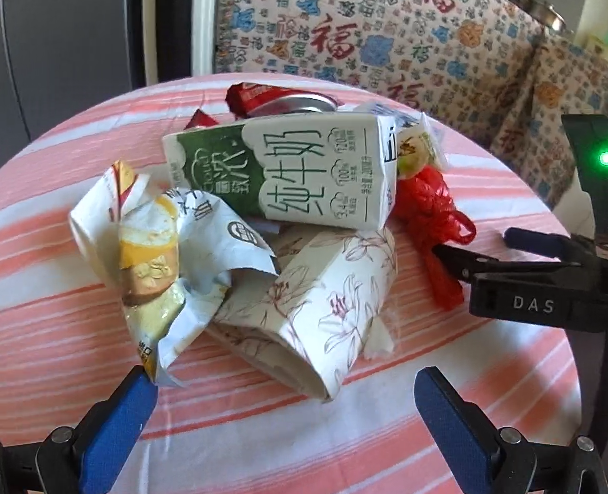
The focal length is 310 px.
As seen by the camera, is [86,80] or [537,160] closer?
[86,80]

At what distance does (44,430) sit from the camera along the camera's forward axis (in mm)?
91

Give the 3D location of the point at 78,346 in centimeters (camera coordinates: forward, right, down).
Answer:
(12.5, -11.8, 4.9)

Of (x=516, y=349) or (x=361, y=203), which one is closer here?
(x=361, y=203)

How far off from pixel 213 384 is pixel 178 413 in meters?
0.02

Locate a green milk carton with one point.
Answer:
[287,175]

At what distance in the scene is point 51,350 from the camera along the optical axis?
0.12 metres

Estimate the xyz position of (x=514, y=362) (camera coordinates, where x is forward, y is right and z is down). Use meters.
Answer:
(0.167, 0.147, 0.074)

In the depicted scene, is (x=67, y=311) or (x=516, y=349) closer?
(x=67, y=311)

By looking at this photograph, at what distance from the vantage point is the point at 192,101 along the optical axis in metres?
0.33

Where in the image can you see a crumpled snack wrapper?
(156, 260)

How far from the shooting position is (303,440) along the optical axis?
121mm

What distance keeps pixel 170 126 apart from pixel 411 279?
0.865 feet

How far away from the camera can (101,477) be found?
0.178 ft

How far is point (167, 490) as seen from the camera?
0.303ft

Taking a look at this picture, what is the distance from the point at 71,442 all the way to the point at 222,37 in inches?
35.75

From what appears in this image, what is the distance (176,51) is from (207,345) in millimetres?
822

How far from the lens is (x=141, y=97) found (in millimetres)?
325

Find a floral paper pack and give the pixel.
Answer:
(326, 300)

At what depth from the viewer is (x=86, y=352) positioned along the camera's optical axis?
0.12 meters

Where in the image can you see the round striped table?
(287, 475)
